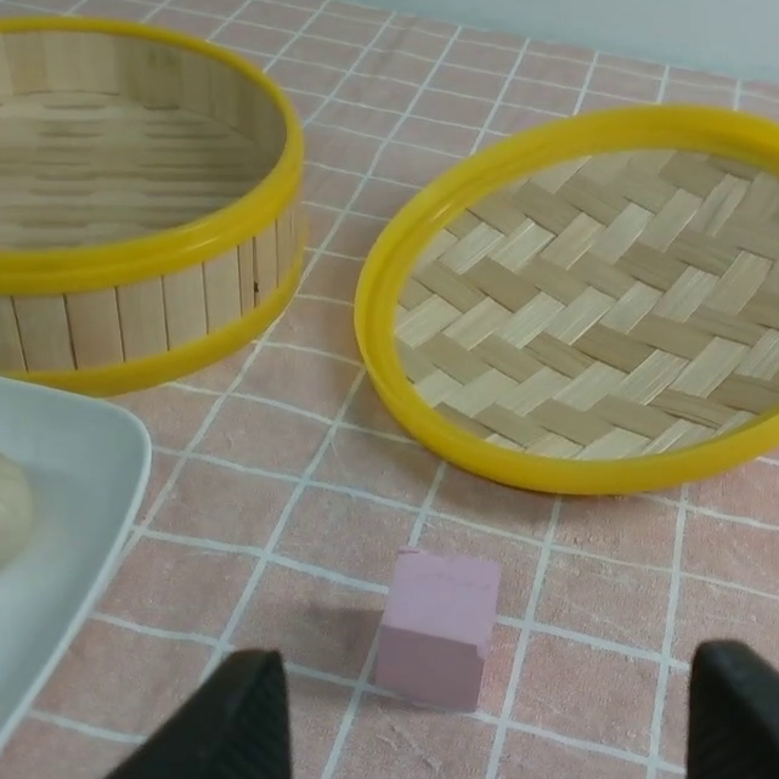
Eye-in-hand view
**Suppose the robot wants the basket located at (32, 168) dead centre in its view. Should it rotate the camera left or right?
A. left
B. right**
A.

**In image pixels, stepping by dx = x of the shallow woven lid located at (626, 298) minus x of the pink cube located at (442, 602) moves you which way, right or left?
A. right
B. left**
A.

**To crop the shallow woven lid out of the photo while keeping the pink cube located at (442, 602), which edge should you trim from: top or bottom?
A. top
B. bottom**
A.

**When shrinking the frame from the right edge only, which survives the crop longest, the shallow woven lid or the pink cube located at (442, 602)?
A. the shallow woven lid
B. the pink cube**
B.

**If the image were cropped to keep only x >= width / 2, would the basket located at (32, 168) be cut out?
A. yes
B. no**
A.

